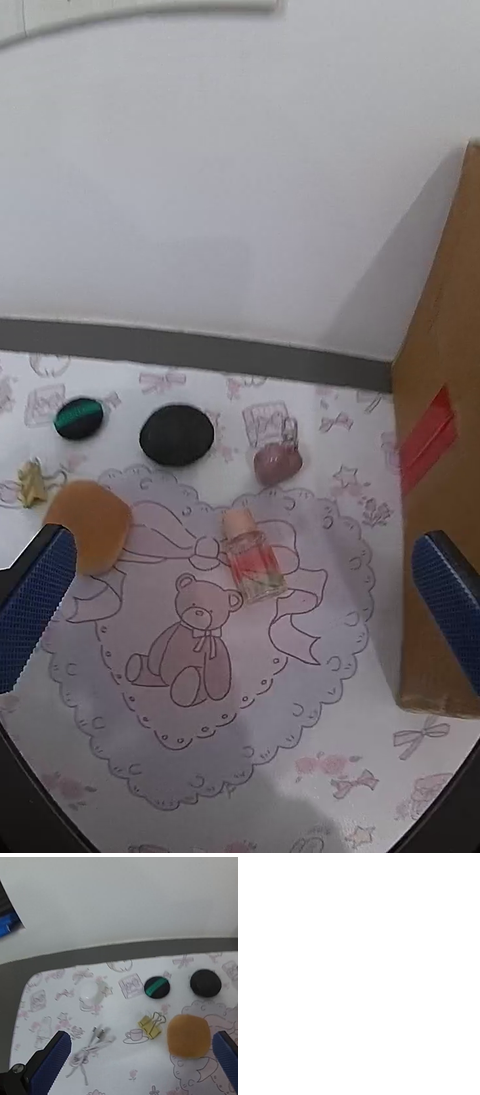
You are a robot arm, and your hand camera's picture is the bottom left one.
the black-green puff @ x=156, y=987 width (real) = 0.041 meters
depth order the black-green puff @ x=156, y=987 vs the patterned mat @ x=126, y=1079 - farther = The black-green puff
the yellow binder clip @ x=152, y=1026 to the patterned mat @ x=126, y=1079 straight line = 0.083 meters
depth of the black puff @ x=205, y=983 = 0.258 meters
